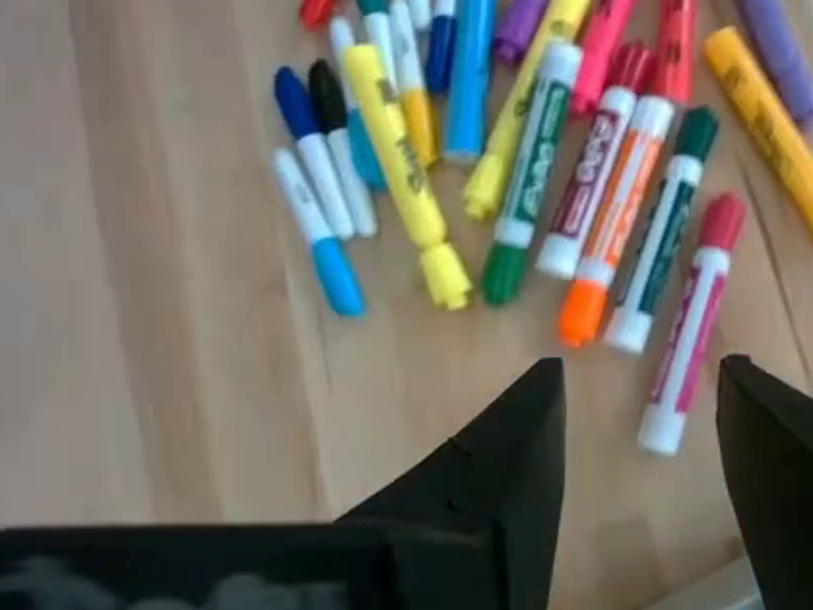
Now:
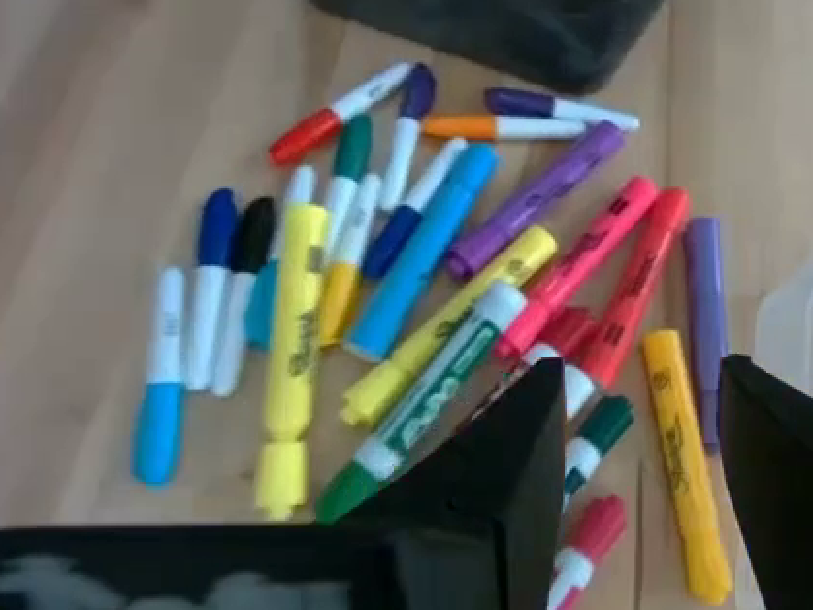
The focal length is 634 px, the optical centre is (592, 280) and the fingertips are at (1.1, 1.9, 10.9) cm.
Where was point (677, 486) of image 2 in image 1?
[780, 165]
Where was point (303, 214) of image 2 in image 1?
[356, 56]
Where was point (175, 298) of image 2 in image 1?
[294, 171]
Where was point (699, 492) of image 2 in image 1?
[802, 164]
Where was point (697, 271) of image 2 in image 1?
out of view
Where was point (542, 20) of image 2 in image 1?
out of view
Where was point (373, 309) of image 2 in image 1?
[454, 117]
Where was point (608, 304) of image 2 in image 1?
[657, 29]
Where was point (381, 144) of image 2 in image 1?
out of view
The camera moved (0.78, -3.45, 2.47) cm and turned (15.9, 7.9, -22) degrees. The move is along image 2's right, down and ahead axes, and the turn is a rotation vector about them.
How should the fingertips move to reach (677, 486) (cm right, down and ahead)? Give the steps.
Match in image 1: (780, 165)
Lens distortion: small
Without the rotation = (780, 165) rotated by (-15.9, -7.9, 22) degrees = (685, 399)
Disparity in y = 399 − 486 = -87 px
Pixels from centre = 399 − 280 = 119 px
Depth = (focal length × move down − pixels from centre × move ahead) ÷ disparity = (634 × (-3.45) − 119 × 2.47) ÷ (-87) = (-2187.3 − 293.93) ÷ (-87) = -2481.23 ÷ (-87) = 28.5 cm
Right of the camera = (x − centre x) × depth ÷ focal length = (677 − 592) × 28.5 ÷ 634 = 3.8 cm
Down from the camera = (y − centre y) × depth ÷ focal length = (486 − 280) × 28.5 ÷ 634 = 9.3 cm
Offset = (right, down, depth) − fingertips = (3.8, 9.3, 28.5) − (1.1, 1.9, 10.9) = (2.7, 7.4, 17.6) cm
Would the fingertips close on that exact spot? no
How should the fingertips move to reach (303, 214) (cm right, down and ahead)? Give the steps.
Match in image 1: (356, 56)
Lens distortion: small
Without the rotation = (356, 56) rotated by (-15.9, -7.9, 22) degrees = (343, 145)
Disparity in y = 145 − 214 = -69 px
Pixels from centre = 145 − 280 = -135 px
Depth = (focal length × move down − pixels from centre × move ahead) ÷ disparity = (634 × (-3.45) − (-135) × 2.47) ÷ (-69) = (-2187.3 − (-333.45)) ÷ (-69) = -1853.85 ÷ (-69) = 26.9 cm
Right of the camera = (x − centre x) × depth ÷ focal length = (303 − 592) × 26.9 ÷ 634 = -12.3 cm
Down from the camera = (y − centre y) × depth ÷ focal length = (214 − 280) × 26.9 ÷ 634 = -2.8 cm
Offset = (right, down, depth) − fingertips = (-12.3, -2.8, 26.9) − (1.1, 1.9, 10.9) = (-13.4, -4.7, 16.0) cm
Would the fingertips close on that exact spot? no
